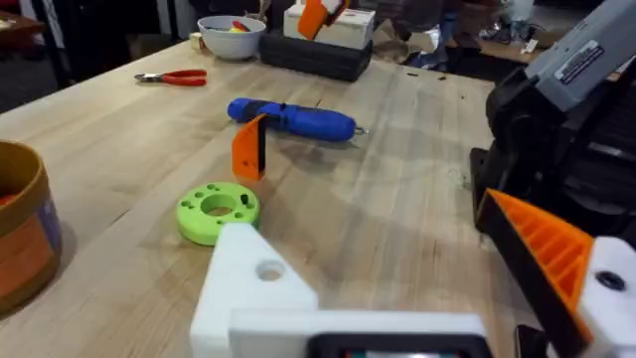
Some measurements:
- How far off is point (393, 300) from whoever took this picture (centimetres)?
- Approx. 34.0 cm
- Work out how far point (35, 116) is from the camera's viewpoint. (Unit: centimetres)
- Approx. 55.4 cm
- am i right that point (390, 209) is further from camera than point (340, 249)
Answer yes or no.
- Yes
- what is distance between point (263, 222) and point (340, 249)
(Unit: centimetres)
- Approx. 9.2 cm
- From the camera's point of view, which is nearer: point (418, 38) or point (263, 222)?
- Point (263, 222)
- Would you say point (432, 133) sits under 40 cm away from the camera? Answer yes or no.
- No
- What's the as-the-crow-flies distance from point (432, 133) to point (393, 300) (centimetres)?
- Approx. 36.9 cm
